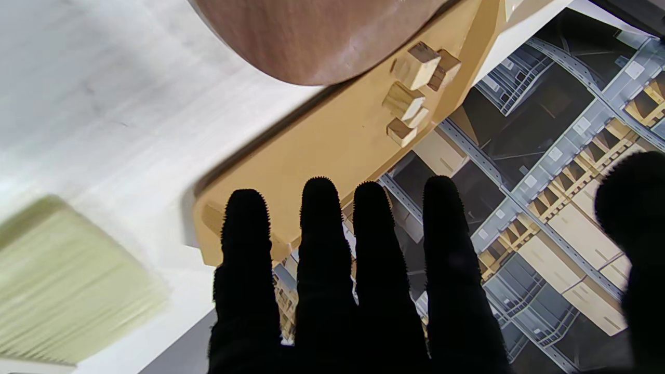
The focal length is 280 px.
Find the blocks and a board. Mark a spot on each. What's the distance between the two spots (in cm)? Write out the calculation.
Blocks: at (415, 68), depth: about 23.2 cm
Board: at (322, 37), depth: about 15.2 cm
Difference in the image plane: about 7.4 cm
Depth difference = 23.2 - 15.2 = 8.0 cm
Distance = sqrt(difference in the image plane^2 + depth difference^2) = sqrt(7.4^2 + 8.0^2) = 10.9 cm
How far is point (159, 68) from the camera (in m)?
0.12
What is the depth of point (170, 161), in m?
0.16
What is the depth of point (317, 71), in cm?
16.9
